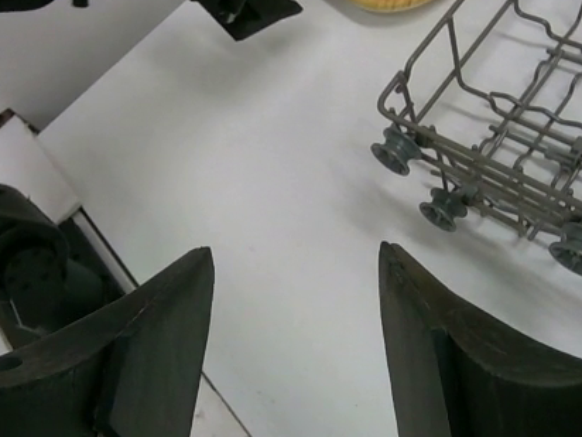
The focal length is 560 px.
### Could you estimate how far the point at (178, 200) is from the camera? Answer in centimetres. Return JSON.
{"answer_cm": 51}

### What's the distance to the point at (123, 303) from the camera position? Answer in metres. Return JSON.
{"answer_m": 0.11}

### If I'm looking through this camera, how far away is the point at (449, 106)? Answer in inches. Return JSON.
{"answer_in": 18}

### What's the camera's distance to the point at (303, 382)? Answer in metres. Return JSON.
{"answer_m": 0.39}

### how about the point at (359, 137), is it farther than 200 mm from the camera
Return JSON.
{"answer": true}

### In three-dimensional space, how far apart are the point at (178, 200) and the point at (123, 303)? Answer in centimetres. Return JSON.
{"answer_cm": 42}

